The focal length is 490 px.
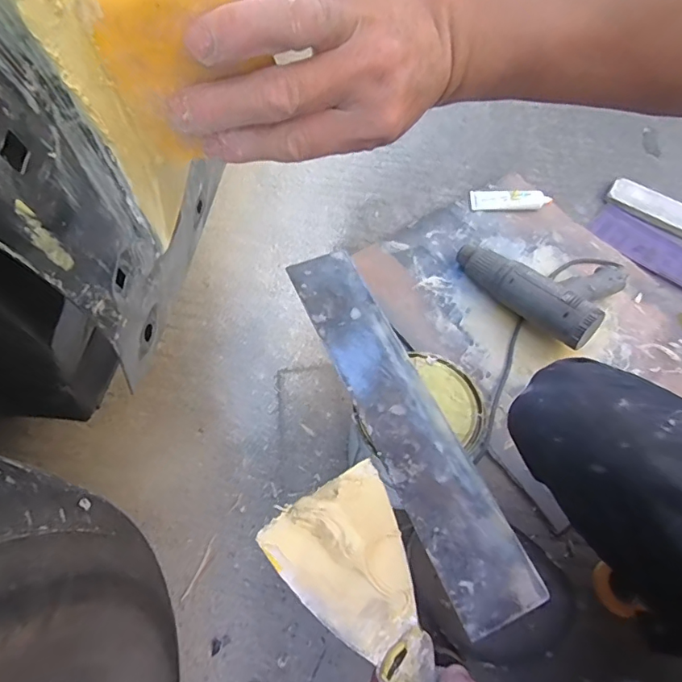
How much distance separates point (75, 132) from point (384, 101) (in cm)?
13.5

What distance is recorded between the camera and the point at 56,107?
0.189m

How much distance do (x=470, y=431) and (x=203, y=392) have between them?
38.8 centimetres

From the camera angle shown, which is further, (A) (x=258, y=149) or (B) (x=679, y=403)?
(B) (x=679, y=403)

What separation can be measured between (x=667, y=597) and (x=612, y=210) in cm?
76.8

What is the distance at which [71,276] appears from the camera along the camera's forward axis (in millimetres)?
220

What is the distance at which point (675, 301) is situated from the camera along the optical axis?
2.797 ft

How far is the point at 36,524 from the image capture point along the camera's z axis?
0.694 feet

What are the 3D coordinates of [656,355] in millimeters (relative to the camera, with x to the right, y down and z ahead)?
(500, 22, 777)

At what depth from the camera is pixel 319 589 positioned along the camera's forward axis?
10.19 inches

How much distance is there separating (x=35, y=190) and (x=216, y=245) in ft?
2.311

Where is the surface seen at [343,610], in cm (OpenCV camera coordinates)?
(0.1, 14.3, 26.1)

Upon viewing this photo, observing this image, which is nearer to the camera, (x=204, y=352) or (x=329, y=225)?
(x=204, y=352)

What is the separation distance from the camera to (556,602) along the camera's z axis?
0.597 meters

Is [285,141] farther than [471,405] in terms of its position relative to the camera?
No

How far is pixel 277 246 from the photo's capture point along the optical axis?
88.0 cm

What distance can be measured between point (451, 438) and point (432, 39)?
0.395 meters

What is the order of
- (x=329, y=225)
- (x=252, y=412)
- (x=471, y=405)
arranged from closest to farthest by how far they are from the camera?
1. (x=471, y=405)
2. (x=252, y=412)
3. (x=329, y=225)

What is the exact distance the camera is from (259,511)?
25.48 inches

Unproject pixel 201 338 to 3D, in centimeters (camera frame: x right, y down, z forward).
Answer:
(-21.9, -0.4, 77.2)

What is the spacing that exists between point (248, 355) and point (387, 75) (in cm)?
58.0

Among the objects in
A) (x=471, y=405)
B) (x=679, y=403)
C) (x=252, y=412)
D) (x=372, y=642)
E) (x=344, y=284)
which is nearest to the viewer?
(x=372, y=642)

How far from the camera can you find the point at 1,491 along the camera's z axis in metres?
0.201
